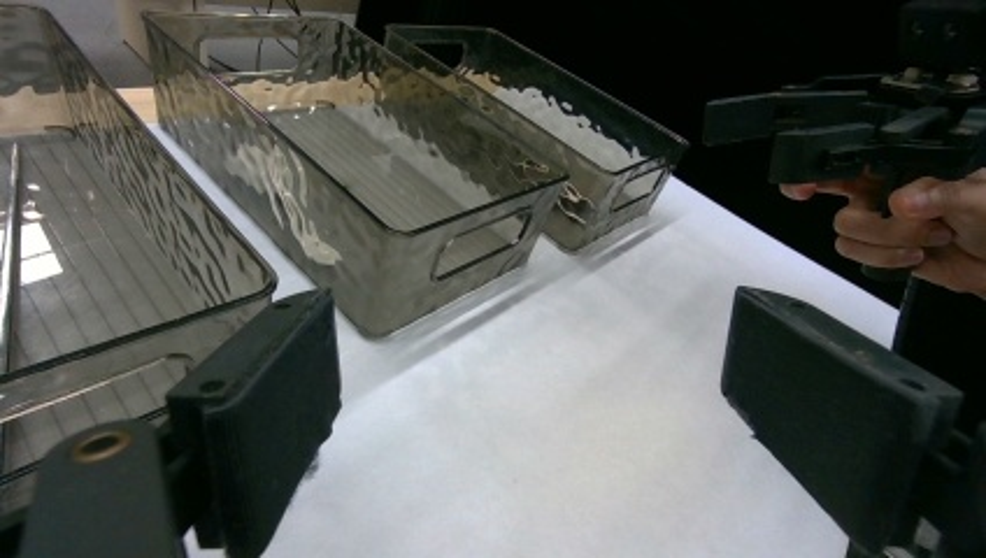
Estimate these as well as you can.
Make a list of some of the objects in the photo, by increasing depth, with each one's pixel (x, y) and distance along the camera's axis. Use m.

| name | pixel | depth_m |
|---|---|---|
| clear gray plastic bin | [122, 275] | 0.254 |
| clear gray plastic bin | [394, 194] | 0.386 |
| clear gray plastic bin | [617, 161] | 0.501 |

